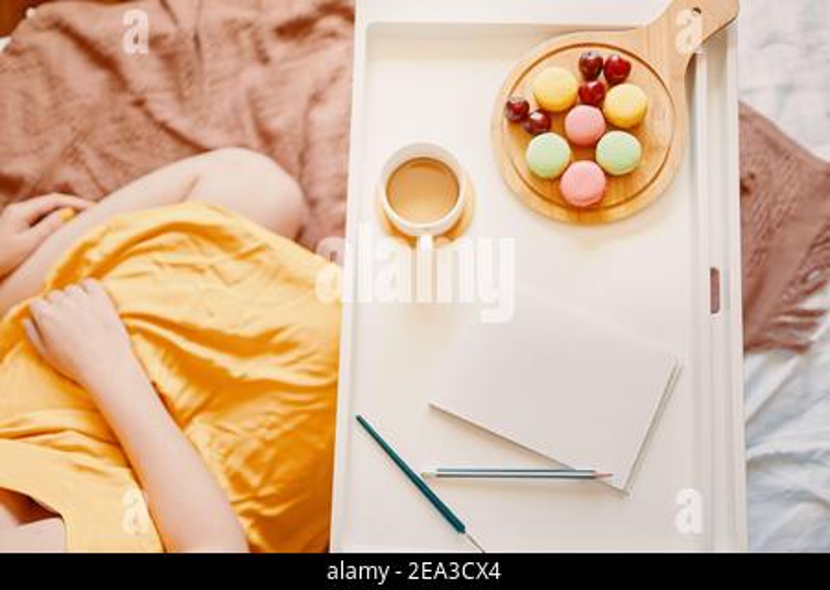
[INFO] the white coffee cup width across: 8.1cm
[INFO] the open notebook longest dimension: 20.7cm
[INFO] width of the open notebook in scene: 13.6cm
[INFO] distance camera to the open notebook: 116.6cm
